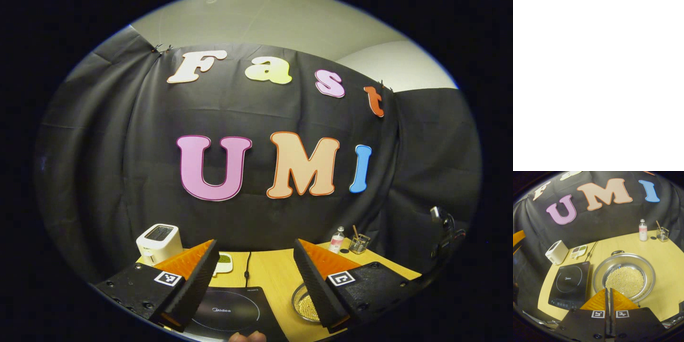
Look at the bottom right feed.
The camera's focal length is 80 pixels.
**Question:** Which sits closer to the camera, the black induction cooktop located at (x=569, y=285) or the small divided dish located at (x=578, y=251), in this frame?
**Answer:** The black induction cooktop is in front.

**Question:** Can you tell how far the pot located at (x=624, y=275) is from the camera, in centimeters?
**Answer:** About 34.7cm.

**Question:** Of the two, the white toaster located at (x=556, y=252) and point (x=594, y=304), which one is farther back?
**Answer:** That's the white toaster located at (x=556, y=252).

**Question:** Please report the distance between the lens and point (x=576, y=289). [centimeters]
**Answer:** That's 33.0cm.

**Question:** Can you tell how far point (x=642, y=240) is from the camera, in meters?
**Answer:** Around 0.503m.

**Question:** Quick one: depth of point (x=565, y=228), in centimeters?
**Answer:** 62.3cm.

